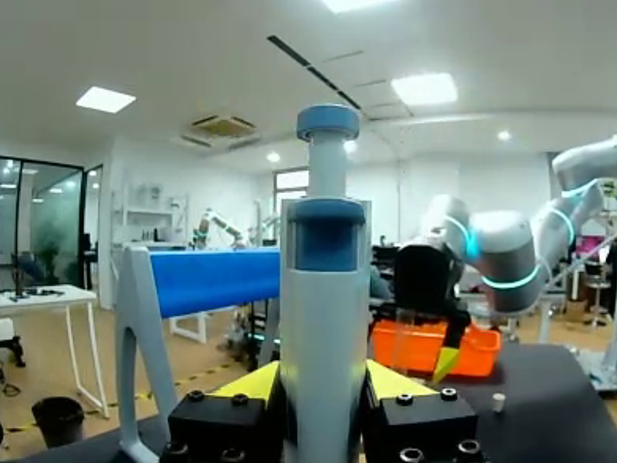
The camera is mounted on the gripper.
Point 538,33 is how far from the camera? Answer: About 6.0 ft.
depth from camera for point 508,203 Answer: About 15.4 ft.
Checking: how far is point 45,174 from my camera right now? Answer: About 14.2 ft.
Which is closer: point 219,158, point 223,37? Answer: Point 223,37.
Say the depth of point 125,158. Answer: About 14.5 ft.
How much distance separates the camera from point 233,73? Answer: About 9.5 ft.
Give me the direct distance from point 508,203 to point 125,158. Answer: About 19.6 ft.
